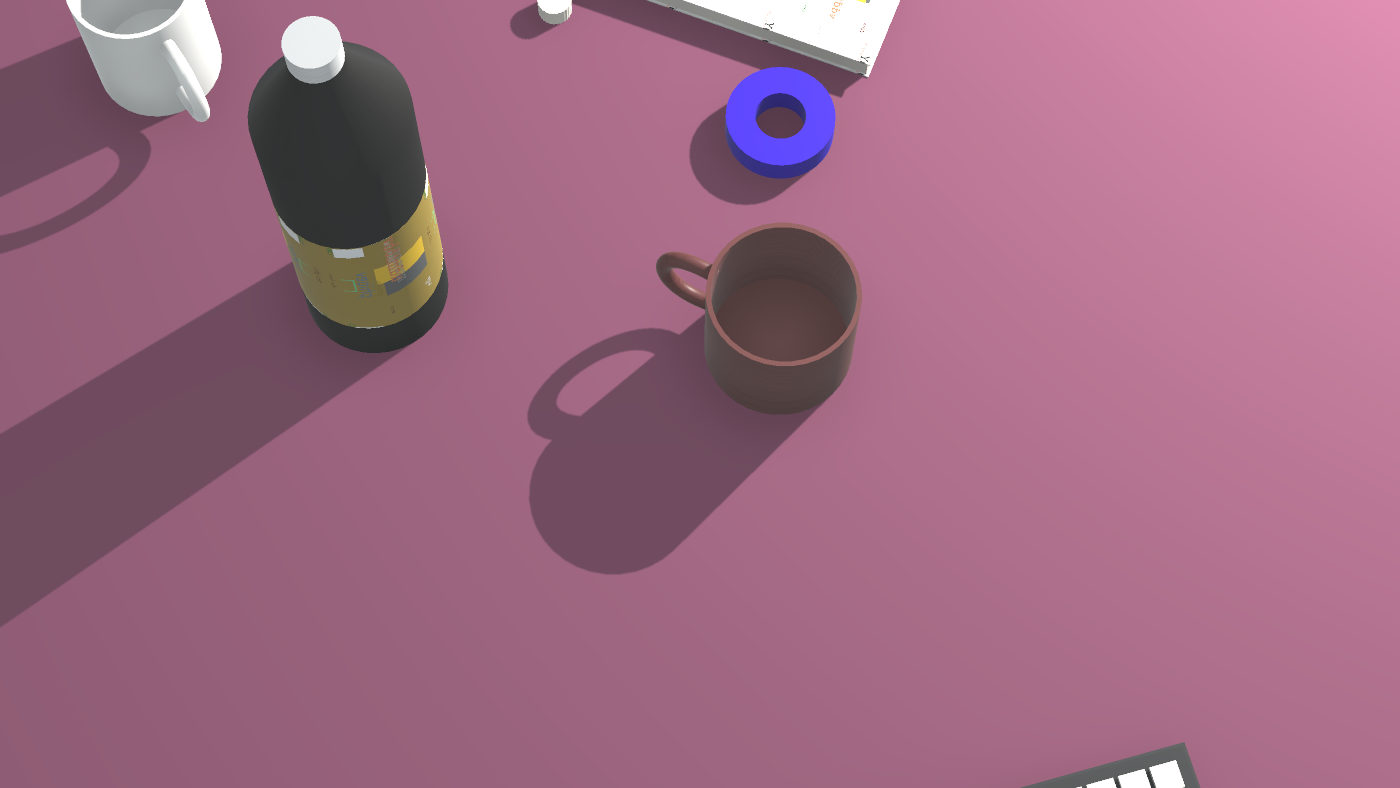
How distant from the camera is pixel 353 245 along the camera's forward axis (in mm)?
1415

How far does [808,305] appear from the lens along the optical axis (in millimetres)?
1573

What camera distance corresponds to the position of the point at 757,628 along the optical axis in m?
1.504

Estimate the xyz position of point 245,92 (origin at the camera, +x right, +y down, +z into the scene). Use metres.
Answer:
(-0.289, -0.192, 1.626)

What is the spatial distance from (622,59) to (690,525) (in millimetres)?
316

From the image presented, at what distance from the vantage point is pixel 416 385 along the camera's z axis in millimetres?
1556

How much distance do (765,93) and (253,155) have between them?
325 millimetres

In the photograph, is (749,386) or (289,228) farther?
(749,386)

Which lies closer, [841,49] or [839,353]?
[839,353]

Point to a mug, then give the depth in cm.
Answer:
[774,315], 157.1 cm

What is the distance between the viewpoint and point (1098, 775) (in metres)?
1.460

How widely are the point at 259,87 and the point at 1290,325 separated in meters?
0.649

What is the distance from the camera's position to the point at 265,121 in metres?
1.339

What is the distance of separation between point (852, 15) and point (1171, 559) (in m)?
0.402

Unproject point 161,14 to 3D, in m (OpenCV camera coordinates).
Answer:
(-0.346, -0.244, 1.641)

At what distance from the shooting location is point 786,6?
1634mm

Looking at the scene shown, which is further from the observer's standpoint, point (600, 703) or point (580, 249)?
point (580, 249)

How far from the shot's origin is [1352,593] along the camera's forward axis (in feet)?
4.972
